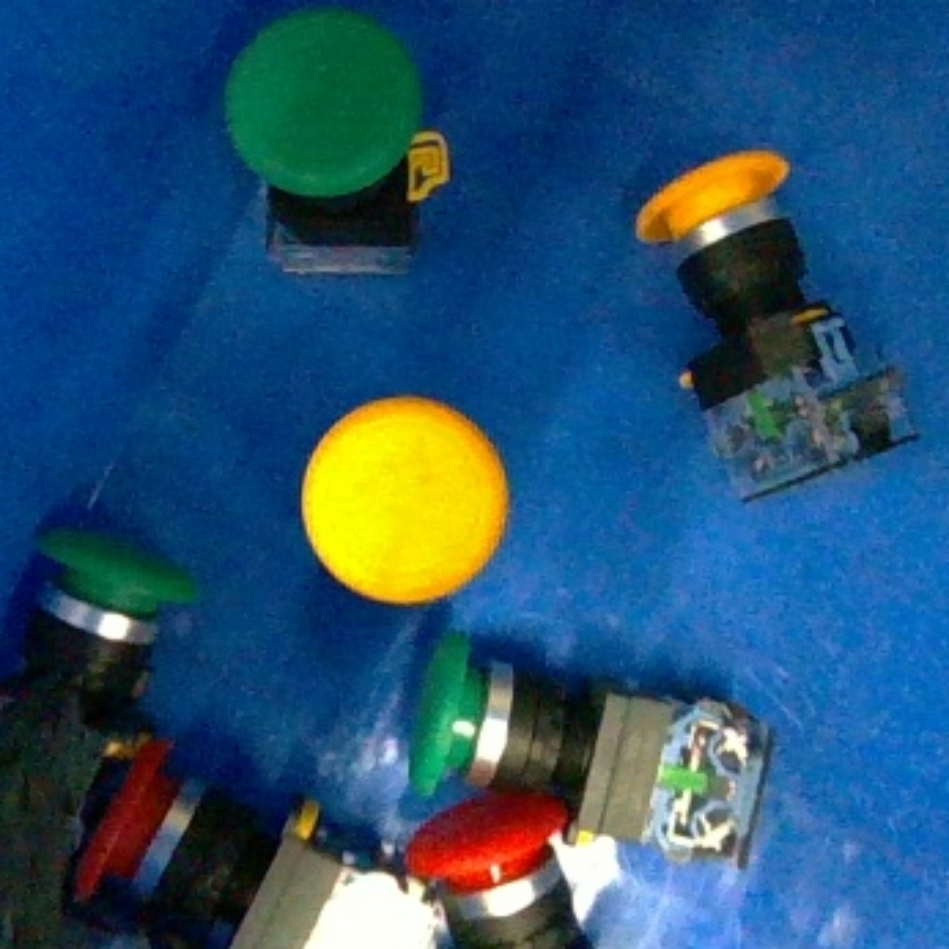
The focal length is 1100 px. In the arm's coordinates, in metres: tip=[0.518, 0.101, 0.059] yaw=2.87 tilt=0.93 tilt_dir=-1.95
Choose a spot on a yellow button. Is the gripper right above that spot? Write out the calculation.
Yellow button: pixel (404, 497)
Spot straight below the gripper: (348, 842)
Offset right in the image ≈ 0.001 m
Offset up in the image ≈ 0.054 m
Image right, in the arm's axes = (cos(yaw), sin(yaw)) = (cos(2.87), sin(2.87)) = (-0.963, 0.268)
Image up, in the arm's axes = (-sin(yaw), cos(yaw)) = (-0.268, -0.963)
Move = offset right * image right + offset up * image up = 0.001 * (-0.963, 0.268) + 0.054 * (-0.268, -0.963) = (-0.015, -0.052) m
Goal = tip + move = (0.518, 0.101) + (-0.015, -0.052) = (0.503, 0.049) m
Distance to move = sqrt((-0.015)^2 + (-0.052)^2) = 0.054 m
Lined up (within 0.02 m)? 0.054 >= 0.02, so no
